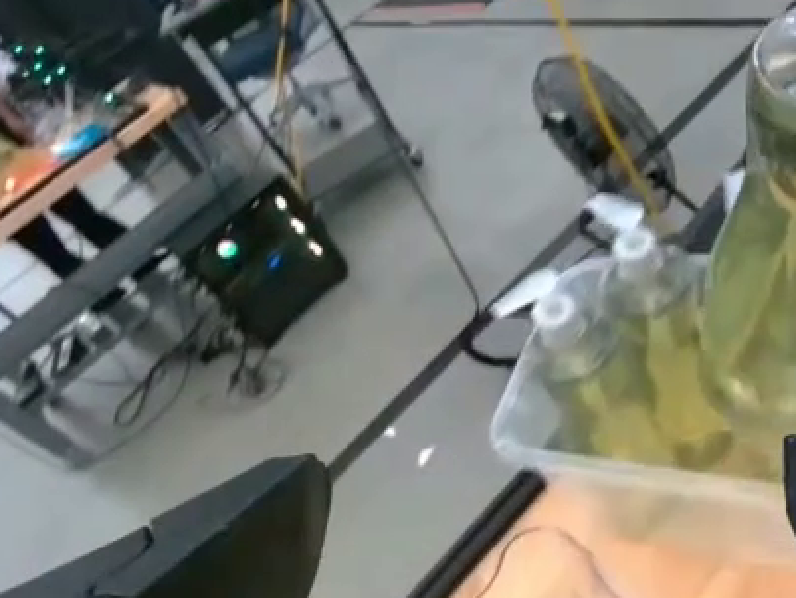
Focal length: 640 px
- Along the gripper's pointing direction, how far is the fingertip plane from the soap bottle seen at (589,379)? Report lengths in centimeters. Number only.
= 25.6
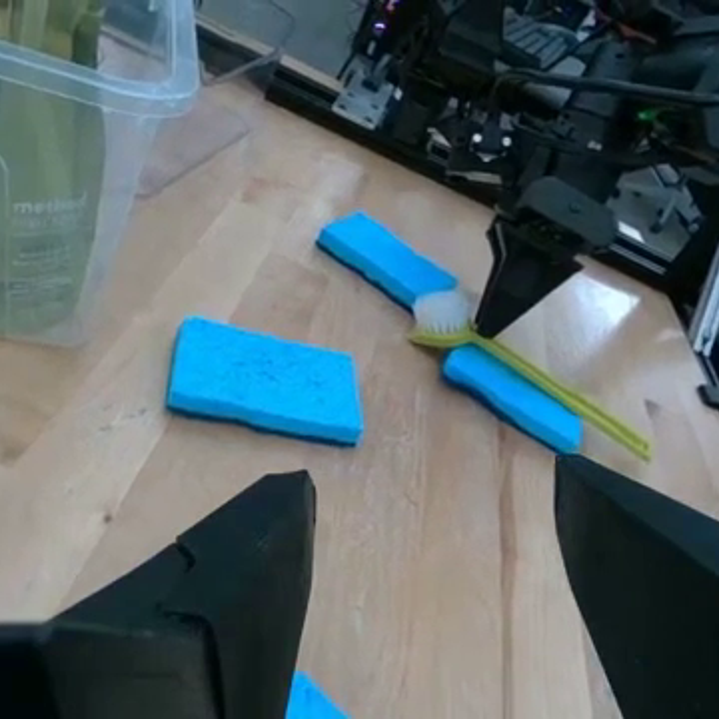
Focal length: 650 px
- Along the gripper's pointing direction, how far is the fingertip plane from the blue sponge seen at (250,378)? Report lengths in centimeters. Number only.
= 22.9
